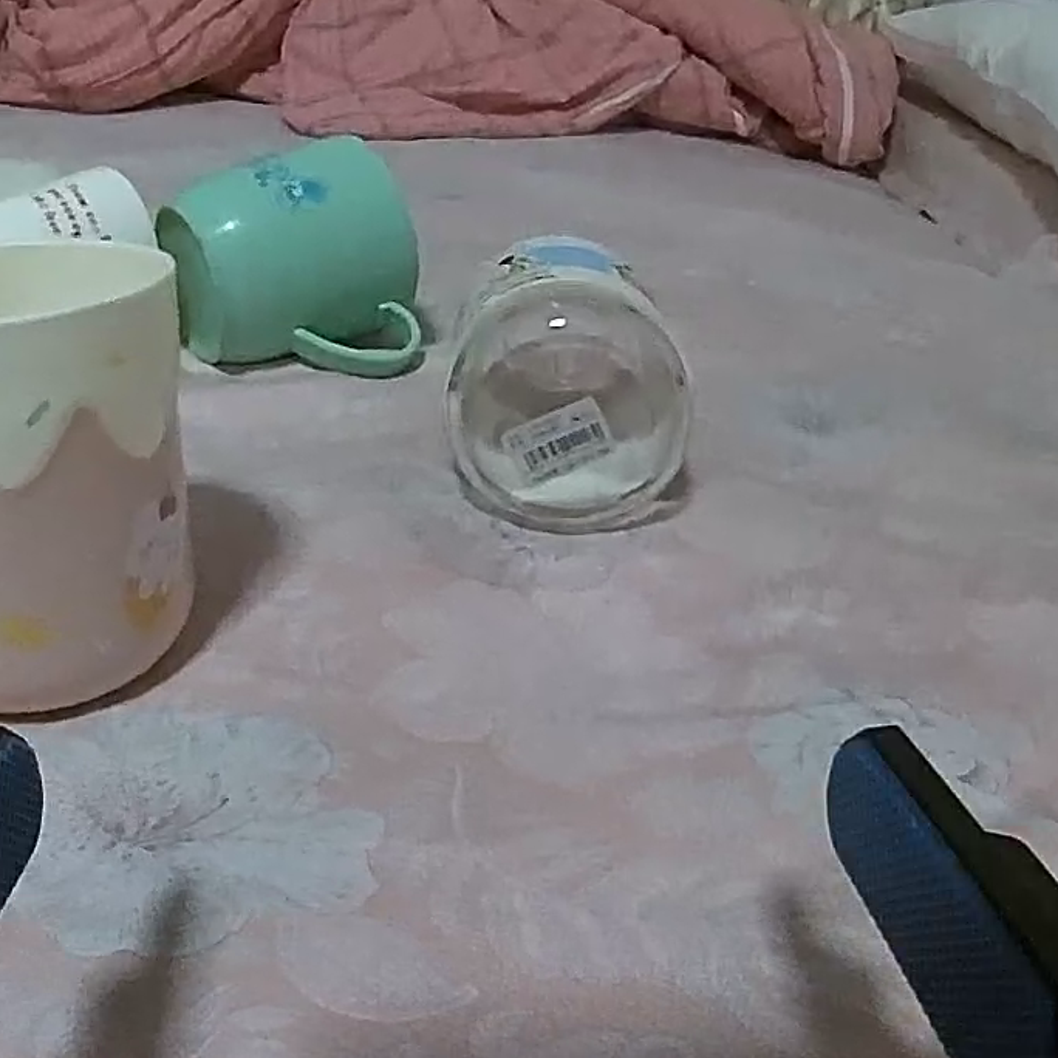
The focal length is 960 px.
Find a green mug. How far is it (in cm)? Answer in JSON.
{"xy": [294, 252], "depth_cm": 37.5}
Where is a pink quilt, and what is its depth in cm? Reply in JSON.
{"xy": [432, 1027], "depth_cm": 13.8}
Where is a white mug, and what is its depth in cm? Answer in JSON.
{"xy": [2, 385], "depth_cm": 16.4}
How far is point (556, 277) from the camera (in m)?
0.297
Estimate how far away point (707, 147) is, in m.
1.020
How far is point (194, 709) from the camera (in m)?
0.207
